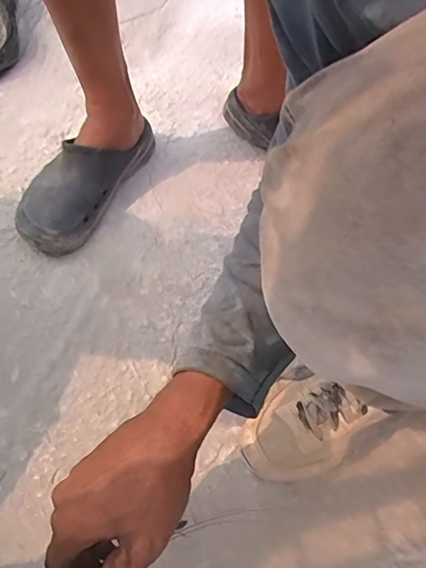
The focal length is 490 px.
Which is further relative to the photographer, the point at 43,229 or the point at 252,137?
the point at 252,137

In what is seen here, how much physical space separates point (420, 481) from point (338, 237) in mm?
439

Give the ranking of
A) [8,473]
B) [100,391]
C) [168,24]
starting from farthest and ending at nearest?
[168,24], [100,391], [8,473]

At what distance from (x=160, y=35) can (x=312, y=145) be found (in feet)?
3.345

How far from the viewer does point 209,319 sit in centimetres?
35.3

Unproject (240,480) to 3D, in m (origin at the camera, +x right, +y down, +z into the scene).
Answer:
(0.027, 0.197, 0.475)

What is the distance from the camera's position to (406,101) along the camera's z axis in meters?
0.134

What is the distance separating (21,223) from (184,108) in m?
0.383

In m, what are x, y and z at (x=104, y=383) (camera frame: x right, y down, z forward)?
(-0.124, 0.115, 0.542)

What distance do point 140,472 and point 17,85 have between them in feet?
2.803

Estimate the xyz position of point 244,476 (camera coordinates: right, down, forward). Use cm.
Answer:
(3.1, 19.4, 47.8)

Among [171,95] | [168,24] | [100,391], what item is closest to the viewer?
[100,391]

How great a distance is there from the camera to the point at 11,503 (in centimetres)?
45.0

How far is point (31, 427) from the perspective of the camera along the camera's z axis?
50.7 cm

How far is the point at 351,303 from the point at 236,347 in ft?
0.639

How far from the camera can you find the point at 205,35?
104.9 cm

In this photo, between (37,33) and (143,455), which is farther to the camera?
(37,33)

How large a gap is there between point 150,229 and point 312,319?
0.557 meters

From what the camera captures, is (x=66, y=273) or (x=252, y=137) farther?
(x=252, y=137)

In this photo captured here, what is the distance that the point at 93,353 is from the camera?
1.847 feet

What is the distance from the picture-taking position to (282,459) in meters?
0.457

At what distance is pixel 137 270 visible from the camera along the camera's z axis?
2.140 feet

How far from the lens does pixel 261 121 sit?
0.789m
